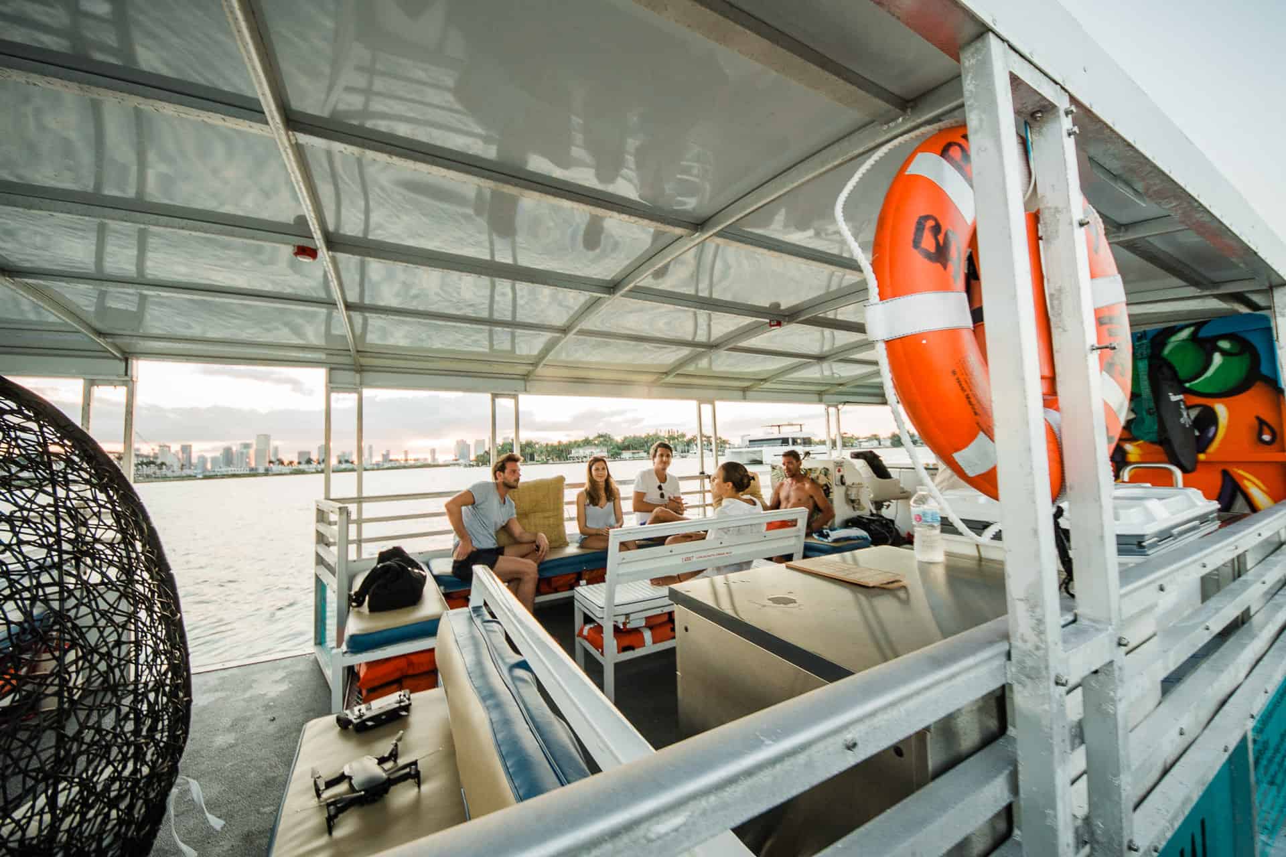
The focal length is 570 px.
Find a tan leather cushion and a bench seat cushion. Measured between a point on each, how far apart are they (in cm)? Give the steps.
Tan leather cushion: pixel (471, 731), depth ≈ 132.2 cm
Bench seat cushion: pixel (499, 718), depth ≈ 126.0 cm
Gap in the image plane ≈ 10.2 cm
Depth gap = 132.2 - 126.0 = 6.2 cm
Distance = √(gap in the image plane² + depth gap²) = √(10.2² + 6.2²) = 11.9 cm
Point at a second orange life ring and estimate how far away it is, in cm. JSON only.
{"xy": [954, 314], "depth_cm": 117.1}
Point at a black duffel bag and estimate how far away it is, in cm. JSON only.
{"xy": [391, 582], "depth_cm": 292.5}
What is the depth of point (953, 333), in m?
1.17
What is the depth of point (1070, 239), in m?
1.14
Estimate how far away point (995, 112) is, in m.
1.05
